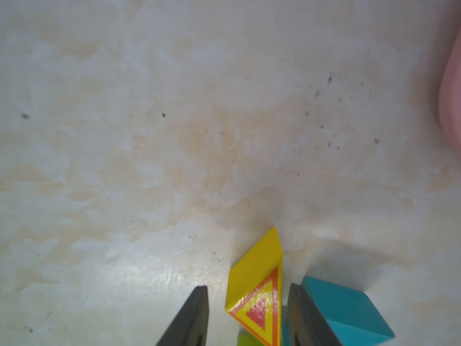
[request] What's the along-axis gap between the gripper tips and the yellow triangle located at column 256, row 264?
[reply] 1.4 cm
